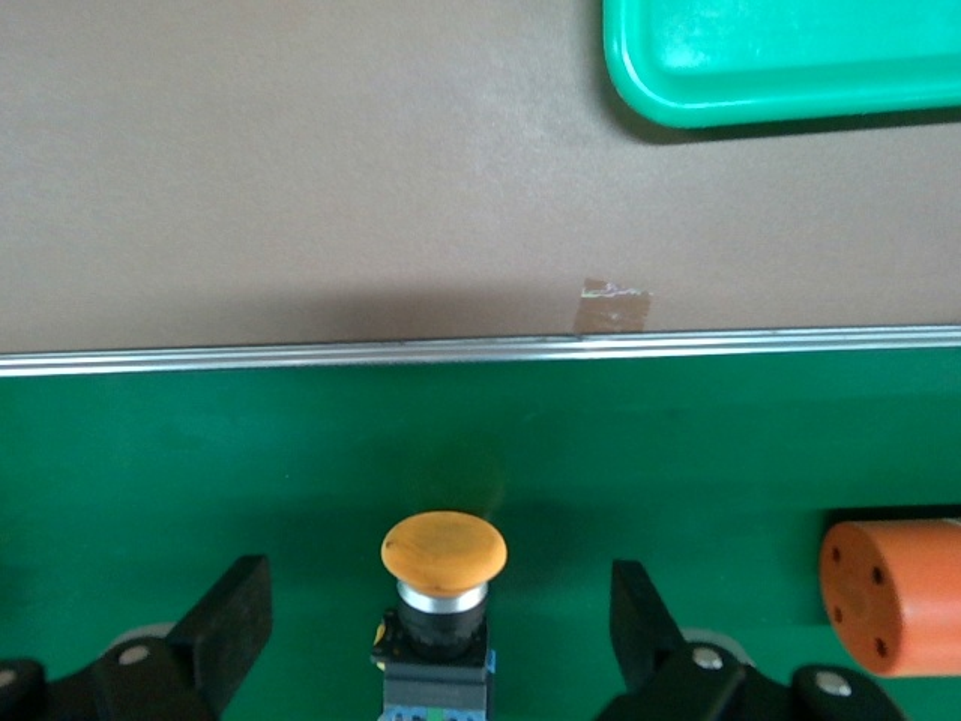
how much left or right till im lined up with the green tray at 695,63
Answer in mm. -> Right 92 mm.
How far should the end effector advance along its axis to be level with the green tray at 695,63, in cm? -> About 7 cm.
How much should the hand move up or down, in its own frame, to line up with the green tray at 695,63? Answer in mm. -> Up 166 mm.
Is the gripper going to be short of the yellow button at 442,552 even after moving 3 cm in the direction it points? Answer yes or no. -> No.
